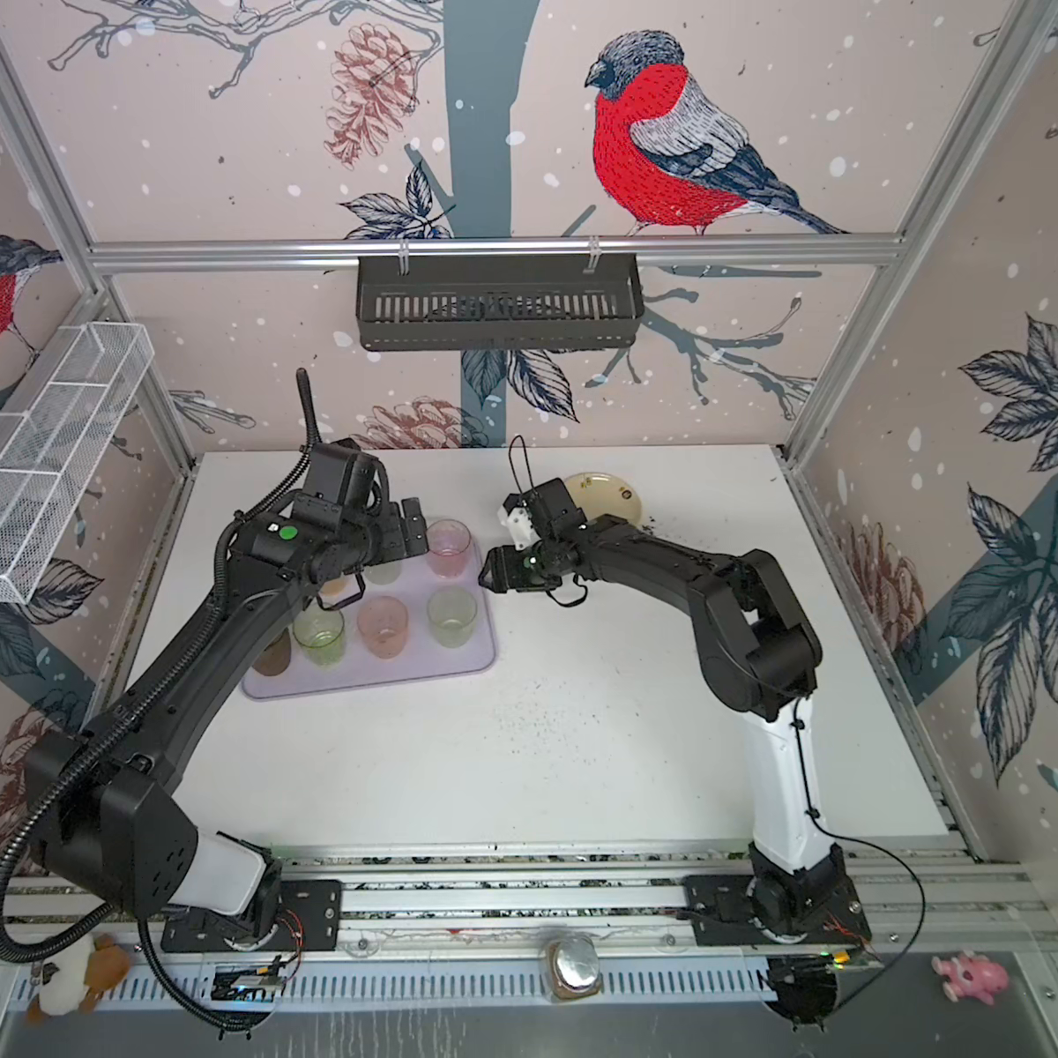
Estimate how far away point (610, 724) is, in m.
0.90
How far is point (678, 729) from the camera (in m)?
0.89
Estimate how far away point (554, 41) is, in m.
0.78
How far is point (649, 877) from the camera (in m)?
0.78
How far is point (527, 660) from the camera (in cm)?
94.7
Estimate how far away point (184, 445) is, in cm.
123.2
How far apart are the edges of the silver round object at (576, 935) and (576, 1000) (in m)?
0.06
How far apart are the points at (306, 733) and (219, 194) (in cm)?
76.5
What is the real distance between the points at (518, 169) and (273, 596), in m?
0.70
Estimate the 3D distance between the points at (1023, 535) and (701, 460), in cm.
52.9
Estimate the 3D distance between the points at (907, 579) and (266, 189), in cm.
109.1
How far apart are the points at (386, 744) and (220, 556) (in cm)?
46.9
